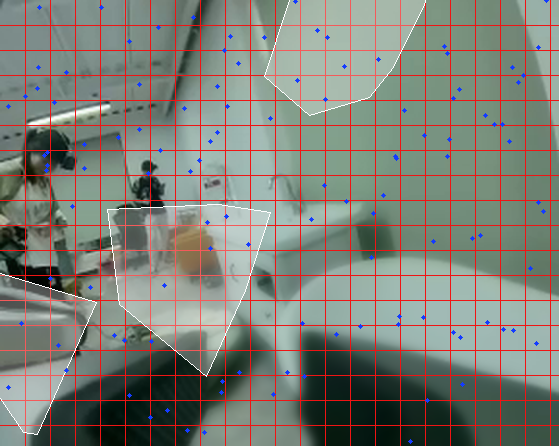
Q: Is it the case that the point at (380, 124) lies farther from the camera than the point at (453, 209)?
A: yes
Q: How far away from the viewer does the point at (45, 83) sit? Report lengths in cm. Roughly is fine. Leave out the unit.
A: 272
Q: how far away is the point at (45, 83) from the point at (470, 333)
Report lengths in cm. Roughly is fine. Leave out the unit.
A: 445
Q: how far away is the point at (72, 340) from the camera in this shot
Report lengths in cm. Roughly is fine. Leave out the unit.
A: 16
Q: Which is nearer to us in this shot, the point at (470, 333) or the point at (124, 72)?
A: point at (470, 333)
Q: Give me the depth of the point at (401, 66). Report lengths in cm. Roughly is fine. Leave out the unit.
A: 103
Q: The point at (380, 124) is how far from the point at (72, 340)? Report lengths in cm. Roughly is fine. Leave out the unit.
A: 133
